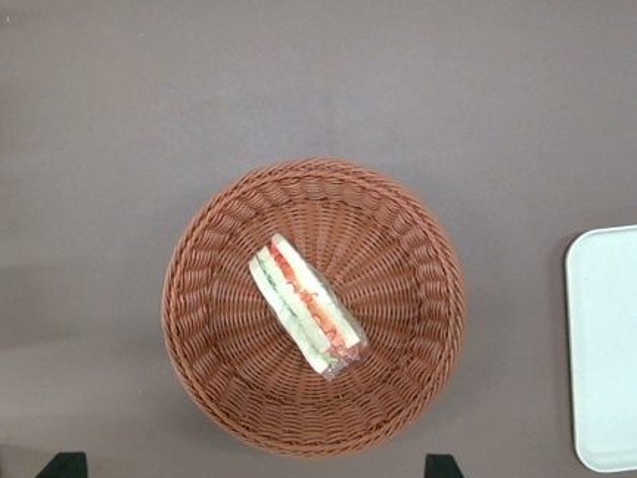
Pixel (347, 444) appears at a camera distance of 22.0 inches.
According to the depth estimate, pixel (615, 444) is 24.3 inches from the camera.
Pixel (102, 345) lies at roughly 23.7 inches from the camera.
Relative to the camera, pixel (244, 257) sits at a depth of 23.1 inches.
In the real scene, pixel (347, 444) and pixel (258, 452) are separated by 4.4 inches, point to point.
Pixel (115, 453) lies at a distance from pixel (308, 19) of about 19.8 inches.
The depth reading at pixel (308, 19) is 23.2 inches.
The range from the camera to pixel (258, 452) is 24.1 inches.
